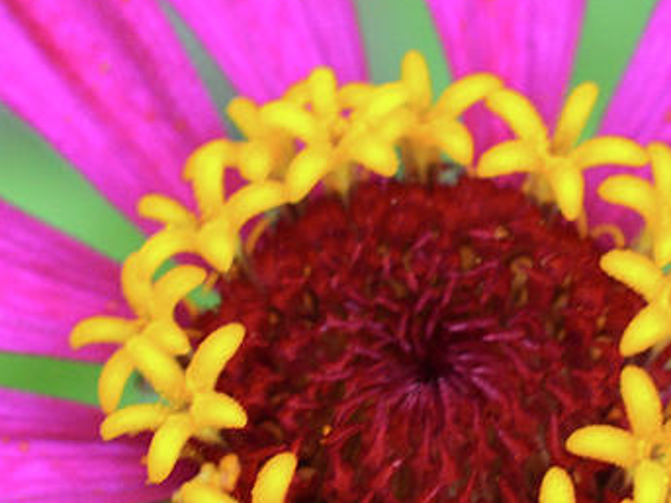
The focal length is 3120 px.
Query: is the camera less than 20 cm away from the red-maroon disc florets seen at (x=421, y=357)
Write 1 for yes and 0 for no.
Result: 1
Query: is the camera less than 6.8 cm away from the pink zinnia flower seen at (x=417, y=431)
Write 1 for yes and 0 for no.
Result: 0
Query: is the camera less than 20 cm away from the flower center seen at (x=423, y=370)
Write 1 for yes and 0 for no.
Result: 1
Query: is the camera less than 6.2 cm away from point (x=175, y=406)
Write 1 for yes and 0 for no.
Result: 0
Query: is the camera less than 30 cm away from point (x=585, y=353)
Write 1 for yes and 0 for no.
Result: 1
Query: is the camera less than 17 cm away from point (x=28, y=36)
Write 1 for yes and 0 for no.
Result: 1
